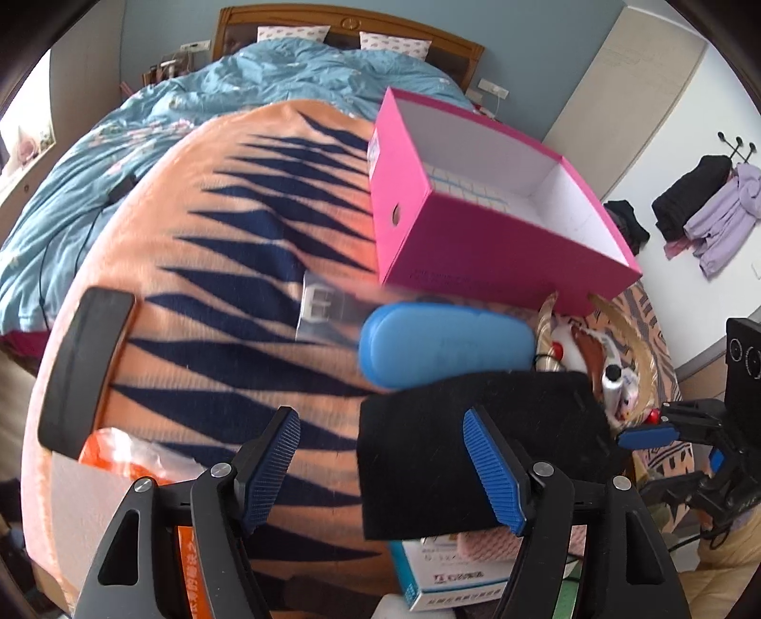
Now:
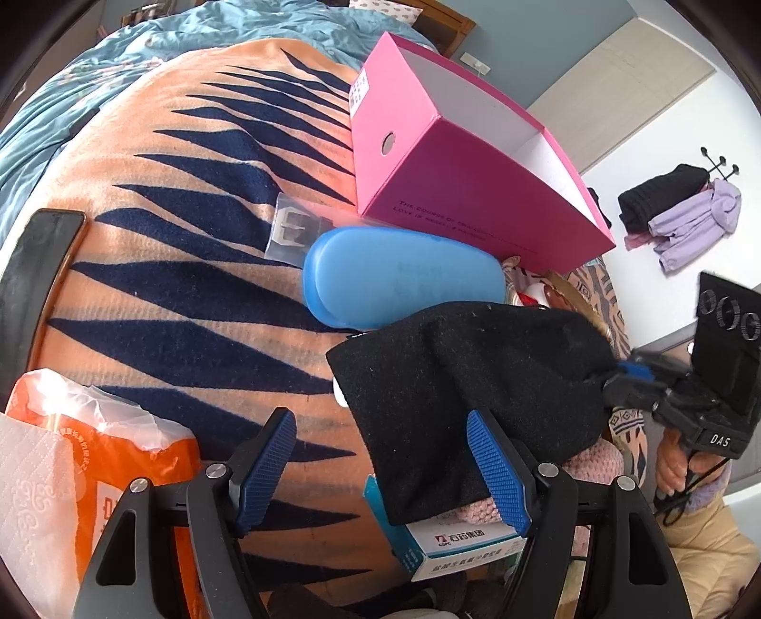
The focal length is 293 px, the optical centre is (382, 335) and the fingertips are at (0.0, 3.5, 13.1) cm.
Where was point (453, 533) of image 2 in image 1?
[451, 573]
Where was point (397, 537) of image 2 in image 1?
[403, 574]
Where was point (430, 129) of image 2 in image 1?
[425, 205]
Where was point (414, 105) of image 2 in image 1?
[412, 178]
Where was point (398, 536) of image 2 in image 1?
[404, 573]
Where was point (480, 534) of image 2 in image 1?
[478, 575]
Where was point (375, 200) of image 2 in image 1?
[392, 270]
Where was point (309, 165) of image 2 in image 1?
[332, 237]
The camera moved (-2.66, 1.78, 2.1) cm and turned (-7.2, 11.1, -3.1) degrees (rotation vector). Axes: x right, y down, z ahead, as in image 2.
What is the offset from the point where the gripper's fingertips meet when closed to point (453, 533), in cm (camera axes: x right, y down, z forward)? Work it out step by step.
Match in image 1: (451, 573)
Lens distortion: large, but it mostly cancels out here
With the camera's turn undone = (451, 573) rotated by (7.2, -11.1, 3.1) degrees = (379, 515)
Shift in x = 379 − 453 = -74 px
Pixels from centre = 379 − 382 = -3 px
Depth = (focal length × move right − pixels from centre × move ahead) ÷ shift = (293 × (-2.66) − (-3) × 2.1) ÷ (-74) = (-779.38 − (-6.3)) ÷ (-74) = -773.08 ÷ (-74) = 10.4 cm
Right of the camera ≈ 3.1 cm
Down from the camera ≈ 8.6 cm
Offset = (right, down, depth) − fingertips = (3.1, 8.6, 10.4) − (0.0, 3.5, 13.1) = (3.1, 5.1, -2.7) cm
If I closed now, would that point be between the fingertips? no
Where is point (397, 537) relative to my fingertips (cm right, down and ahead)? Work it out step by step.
Match in image 1: (403, 574)
Lens distortion: large, but it mostly cancels out here
With the camera's turn undone = (403, 574) rotated by (7.2, -11.1, 3.1) degrees = (336, 519)
Shift in x = 336 − 397 = -61 px
Pixels from centre = 336 − 382 = -46 px
Depth = (focal length × move right − pixels from centre × move ahead) ÷ shift = (293 × (-2.66) − (-46) × 2.1) ÷ (-61) = (-779.38 − (-96.6)) ÷ (-61) = -682.78 ÷ (-61) = 11.2 cm
Right of the camera ≈ 0.7 cm
Down from the camera ≈ 9.3 cm
Offset = (right, down, depth) − fingertips = (0.7, 9.3, 11.2) − (0.0, 3.5, 13.1) = (0.7, 5.8, -1.9) cm
If I closed now, would that point be between the fingertips? no
